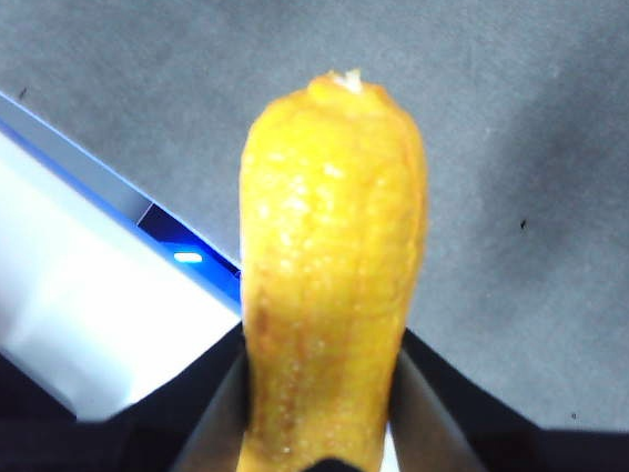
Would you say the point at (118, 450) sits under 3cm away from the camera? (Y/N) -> N
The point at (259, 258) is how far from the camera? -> 9.9cm
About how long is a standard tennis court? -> A standard tennis court is about 23.8 metres (78 feet) long.
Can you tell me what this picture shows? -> A yellow object that looks like an ear of corn is seen close up above a grey surface, with a white and blue object at the left.
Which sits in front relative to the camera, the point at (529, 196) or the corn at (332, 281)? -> the corn at (332, 281)
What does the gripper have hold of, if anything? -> A yellow corn-like object
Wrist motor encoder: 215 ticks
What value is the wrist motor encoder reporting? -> 215 ticks
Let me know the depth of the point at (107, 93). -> 34.8cm
